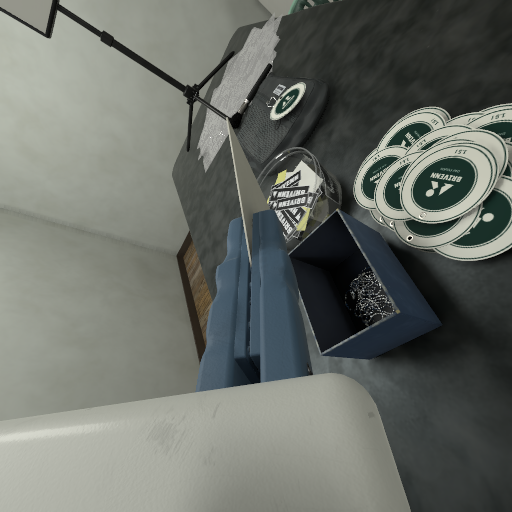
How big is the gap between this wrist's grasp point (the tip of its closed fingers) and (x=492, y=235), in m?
0.242

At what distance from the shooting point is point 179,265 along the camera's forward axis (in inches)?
112.67

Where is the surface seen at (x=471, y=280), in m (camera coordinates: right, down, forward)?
(0.205, 0.023, 0.254)

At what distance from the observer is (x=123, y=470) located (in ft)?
0.161

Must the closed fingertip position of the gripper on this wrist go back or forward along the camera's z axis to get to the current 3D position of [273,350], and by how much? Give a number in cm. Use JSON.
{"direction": "back", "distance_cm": 6.7}

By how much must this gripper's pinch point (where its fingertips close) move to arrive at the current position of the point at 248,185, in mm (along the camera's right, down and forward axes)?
(-5, -24, 3)

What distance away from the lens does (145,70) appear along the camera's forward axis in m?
1.997

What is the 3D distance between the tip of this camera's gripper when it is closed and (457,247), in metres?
0.237

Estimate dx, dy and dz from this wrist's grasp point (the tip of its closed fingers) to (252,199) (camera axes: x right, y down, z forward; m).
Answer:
(-0.003, -0.017, 0.005)

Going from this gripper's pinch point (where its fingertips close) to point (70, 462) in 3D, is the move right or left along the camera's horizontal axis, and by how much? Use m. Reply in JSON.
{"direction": "left", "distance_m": 0.038}

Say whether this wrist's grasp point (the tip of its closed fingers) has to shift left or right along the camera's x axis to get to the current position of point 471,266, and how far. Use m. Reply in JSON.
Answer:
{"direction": "right", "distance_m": 0.206}

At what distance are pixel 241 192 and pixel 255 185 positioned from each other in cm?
5.2

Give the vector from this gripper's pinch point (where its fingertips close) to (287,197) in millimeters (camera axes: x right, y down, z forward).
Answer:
(50, -83, 299)

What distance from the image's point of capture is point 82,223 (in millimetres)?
2461

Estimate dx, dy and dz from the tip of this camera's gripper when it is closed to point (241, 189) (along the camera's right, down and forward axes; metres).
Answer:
(-0.007, -0.017, -0.018)

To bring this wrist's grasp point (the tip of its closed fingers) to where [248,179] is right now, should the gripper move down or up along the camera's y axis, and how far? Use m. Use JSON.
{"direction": "up", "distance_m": 0.029}

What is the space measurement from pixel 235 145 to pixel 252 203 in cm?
2.9

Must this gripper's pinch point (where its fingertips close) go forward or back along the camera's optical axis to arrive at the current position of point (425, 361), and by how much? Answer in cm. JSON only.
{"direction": "forward", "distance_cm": 13.0}

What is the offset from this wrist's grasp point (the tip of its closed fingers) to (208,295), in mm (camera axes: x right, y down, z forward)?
(-410, 353, 2168)
